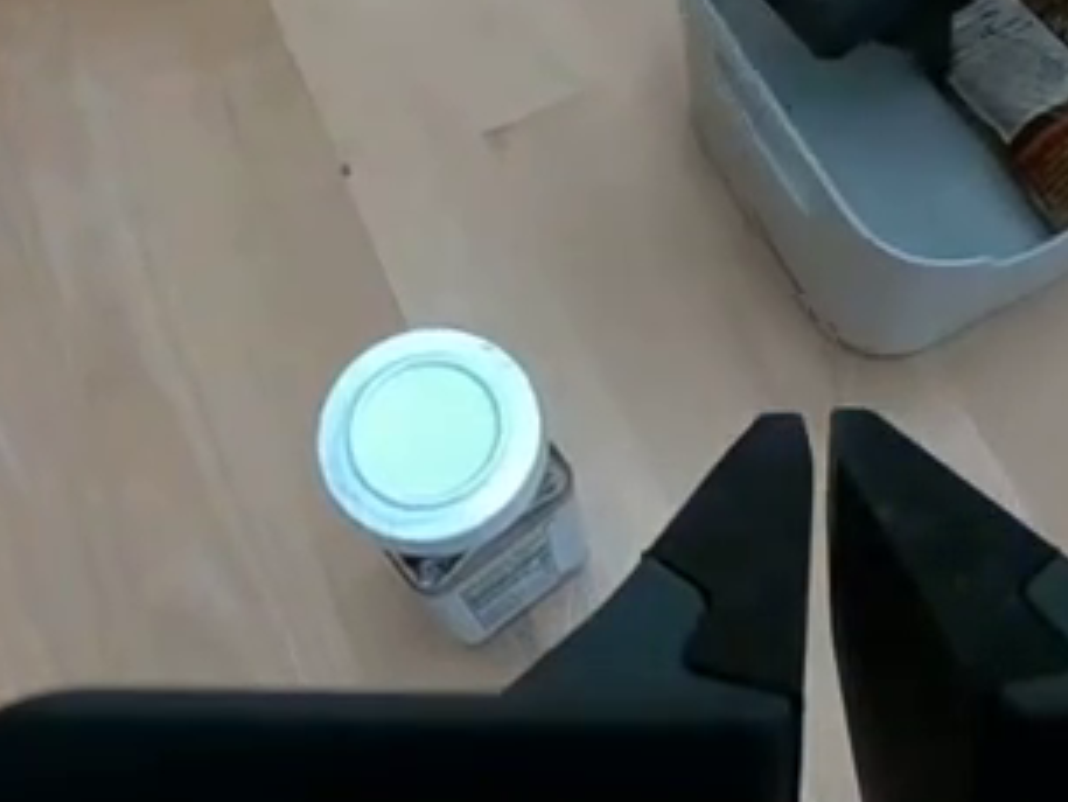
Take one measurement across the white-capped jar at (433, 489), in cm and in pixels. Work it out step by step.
True size ≈ 4.0 cm
Opposite edges: (373, 536), (540, 408)
Size in the image = sqrt((540 - 373)^2 + (536 - 408)^2) = 210 px
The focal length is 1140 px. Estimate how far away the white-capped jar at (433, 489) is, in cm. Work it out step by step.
Distance = focal length * true size / size in the image = 1140 * 4.0 / 210 = 21.7 cm
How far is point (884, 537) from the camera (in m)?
0.078
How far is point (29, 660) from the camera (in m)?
0.301
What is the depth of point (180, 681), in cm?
30.0
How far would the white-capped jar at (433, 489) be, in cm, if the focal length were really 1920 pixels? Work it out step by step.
Distance = focal length * true size / size in the image = 1920 * 4.0 / 210 = 36.6 cm
